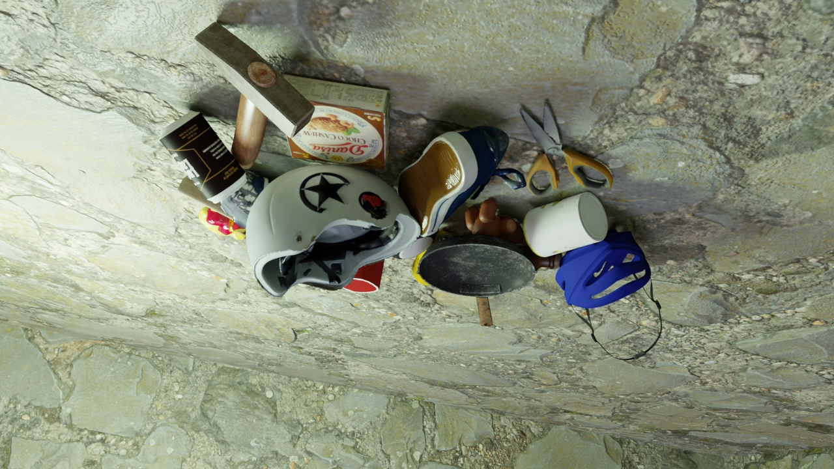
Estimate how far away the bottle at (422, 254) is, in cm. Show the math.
Edge pixels: (441, 230), (420, 284)
Actual span ≈ 11.1 cm
Apparent span = √((441 - 420)² + (284 - 230)²) = 58 px
Focal length ≈ 600 px
Depth = focal length · actual span / apparent span = 600 · 11.1 / 58 = 114.8 cm
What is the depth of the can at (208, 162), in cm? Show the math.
Edge pixels: (175, 121), (231, 194)
Actual span ≈ 13.8 cm
Apparent span = √((231 - 175)² + (194 - 121)²) = 92 px
Depth = focal length · actual span / apparent span = 600 · 13.8 / 92 = 90.0 cm
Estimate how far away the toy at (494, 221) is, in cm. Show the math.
Edge pixels: (464, 215), (522, 228)
Actual span ≈ 10.2 cm
Apparent span = √((522 - 464)² + (228 - 215)²) = 59 px
Depth = focal length · actual span / apparent span = 600 · 10.2 / 59 = 103.7 cm
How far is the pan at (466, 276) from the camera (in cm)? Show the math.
Edge pixels: (412, 268), (535, 272)
Actual span ≈ 22.9 cm
Apparent span = √((535 - 412)² + (272 - 268)²) = 123 px
Depth = focal length · actual span / apparent span = 600 · 22.9 / 123 = 111.7 cm
